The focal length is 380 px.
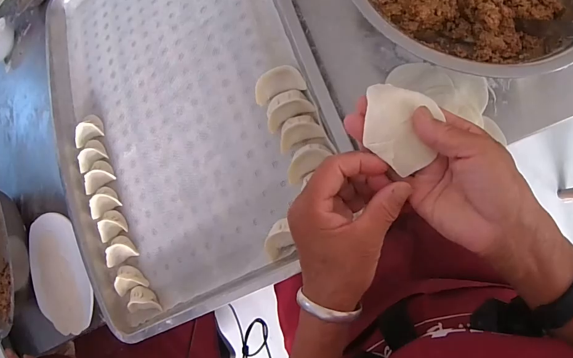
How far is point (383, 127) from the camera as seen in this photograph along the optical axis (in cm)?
26.3

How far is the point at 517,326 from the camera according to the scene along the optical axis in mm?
239

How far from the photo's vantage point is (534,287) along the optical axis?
224 mm

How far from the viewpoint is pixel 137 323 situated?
0.477 m

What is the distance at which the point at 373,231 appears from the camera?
26.3 centimetres

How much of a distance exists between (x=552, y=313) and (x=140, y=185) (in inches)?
19.37

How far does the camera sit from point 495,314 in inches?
9.86

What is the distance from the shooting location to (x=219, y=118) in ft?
1.488

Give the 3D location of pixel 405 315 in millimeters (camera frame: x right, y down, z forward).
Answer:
(113, 135, 342)

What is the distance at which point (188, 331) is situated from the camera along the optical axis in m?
0.618

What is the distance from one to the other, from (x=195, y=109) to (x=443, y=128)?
318mm

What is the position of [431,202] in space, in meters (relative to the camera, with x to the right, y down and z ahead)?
(0.106, 0.017, 0.266)

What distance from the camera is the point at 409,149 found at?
26.7cm

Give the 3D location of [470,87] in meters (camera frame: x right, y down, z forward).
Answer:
(0.189, -0.102, 0.361)
